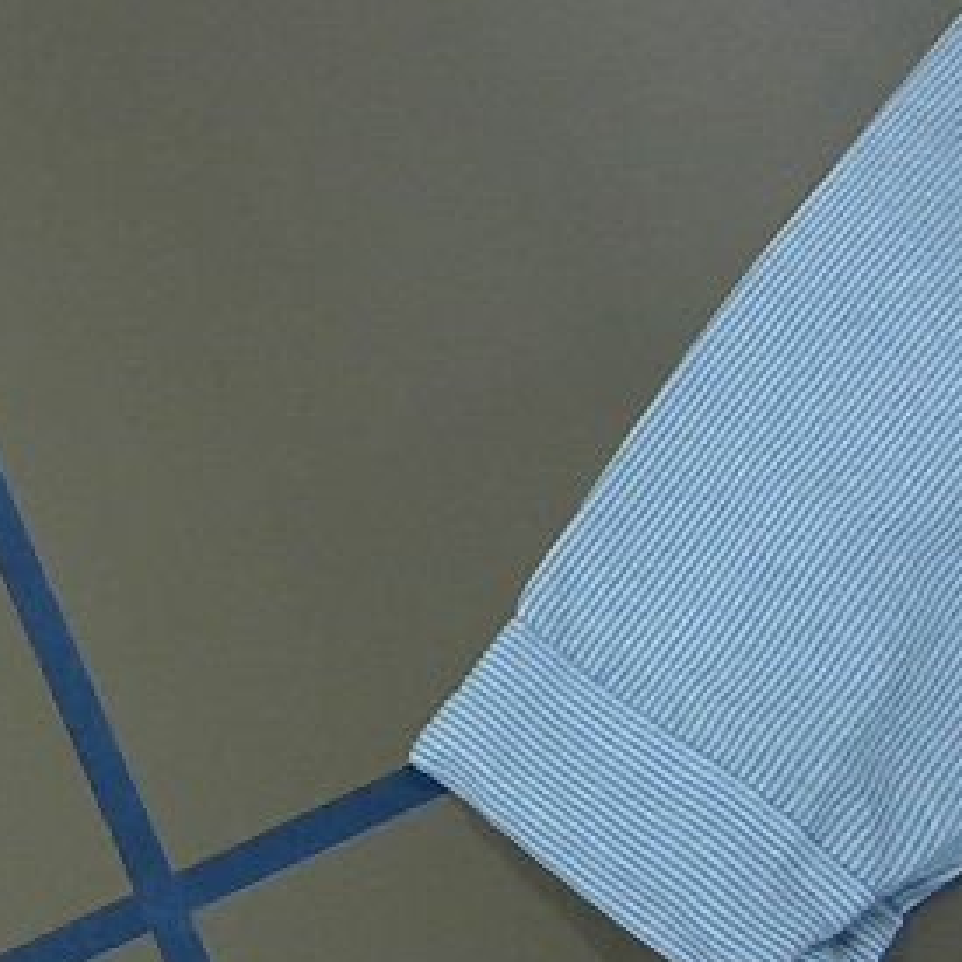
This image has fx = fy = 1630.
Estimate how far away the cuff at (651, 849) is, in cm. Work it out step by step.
True size ≈ 4.4 cm
Opposite edges: (605, 913), (714, 763)
Apparent size = √((714 − 605)² + (913 − 763)²) = 185 px
Depth = focal length × true size / apparent size = 1630 × 4.4 / 185 = 38.8 cm
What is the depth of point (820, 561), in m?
0.398
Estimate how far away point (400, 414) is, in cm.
41.5
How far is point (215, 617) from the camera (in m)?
0.404
